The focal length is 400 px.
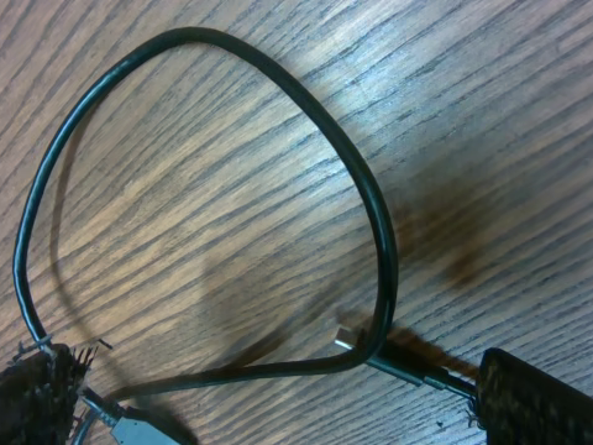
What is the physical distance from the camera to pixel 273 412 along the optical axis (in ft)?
0.498

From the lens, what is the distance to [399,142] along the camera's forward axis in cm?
12.4

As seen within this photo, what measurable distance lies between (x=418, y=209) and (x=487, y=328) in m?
0.043

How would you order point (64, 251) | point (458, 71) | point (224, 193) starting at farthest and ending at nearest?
1. point (64, 251)
2. point (224, 193)
3. point (458, 71)

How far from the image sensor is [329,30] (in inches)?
4.91

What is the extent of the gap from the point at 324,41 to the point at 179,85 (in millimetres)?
53

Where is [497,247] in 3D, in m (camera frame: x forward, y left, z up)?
(0.121, -0.060, -0.008)

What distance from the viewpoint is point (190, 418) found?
16.3cm

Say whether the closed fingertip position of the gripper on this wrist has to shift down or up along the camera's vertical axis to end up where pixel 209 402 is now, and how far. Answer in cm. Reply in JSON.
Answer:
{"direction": "down", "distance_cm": 3.8}

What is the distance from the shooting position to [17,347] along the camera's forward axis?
0.184m

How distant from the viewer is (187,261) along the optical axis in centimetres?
15.2

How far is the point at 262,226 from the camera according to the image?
14.1cm

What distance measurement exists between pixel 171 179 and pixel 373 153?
0.244 ft

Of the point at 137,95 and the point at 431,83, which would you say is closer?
the point at 431,83

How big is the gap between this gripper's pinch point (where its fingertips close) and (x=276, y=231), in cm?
5.5

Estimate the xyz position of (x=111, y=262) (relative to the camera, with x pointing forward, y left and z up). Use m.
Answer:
(0.162, 0.076, -0.016)

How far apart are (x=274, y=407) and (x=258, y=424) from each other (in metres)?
0.011

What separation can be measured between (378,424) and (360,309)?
1.66 inches

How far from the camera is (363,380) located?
14.0 centimetres

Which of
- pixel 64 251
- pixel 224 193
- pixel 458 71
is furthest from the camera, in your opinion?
pixel 64 251

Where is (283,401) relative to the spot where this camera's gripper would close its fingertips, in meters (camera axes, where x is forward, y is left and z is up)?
(0.055, 0.002, -0.032)

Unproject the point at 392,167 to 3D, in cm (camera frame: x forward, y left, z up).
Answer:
(12.6, -3.0, 1.7)

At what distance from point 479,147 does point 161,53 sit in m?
0.112

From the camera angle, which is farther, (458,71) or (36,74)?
(36,74)

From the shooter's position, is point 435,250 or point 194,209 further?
point 194,209

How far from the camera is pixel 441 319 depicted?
0.424 ft

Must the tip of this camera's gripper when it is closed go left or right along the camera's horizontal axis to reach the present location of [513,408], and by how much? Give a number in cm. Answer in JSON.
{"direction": "right", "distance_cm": 4.7}
